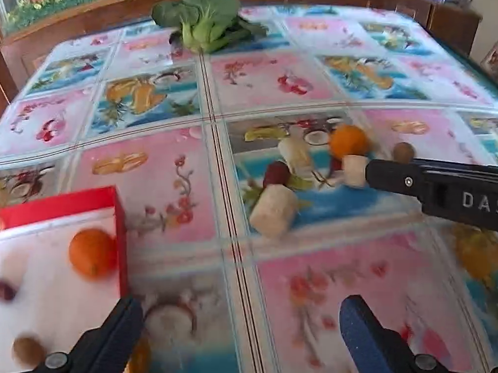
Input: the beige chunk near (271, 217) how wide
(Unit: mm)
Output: I'd estimate 26 millimeters.
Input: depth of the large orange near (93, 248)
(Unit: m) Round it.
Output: Looks like 0.17 meters.
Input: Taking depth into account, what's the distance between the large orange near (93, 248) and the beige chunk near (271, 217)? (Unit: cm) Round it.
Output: Roughly 11 centimeters in a straight line.
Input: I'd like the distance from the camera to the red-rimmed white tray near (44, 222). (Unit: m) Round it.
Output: It's about 0.21 meters away.
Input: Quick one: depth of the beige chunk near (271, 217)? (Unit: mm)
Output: Roughly 192 millimeters from the viewpoint.
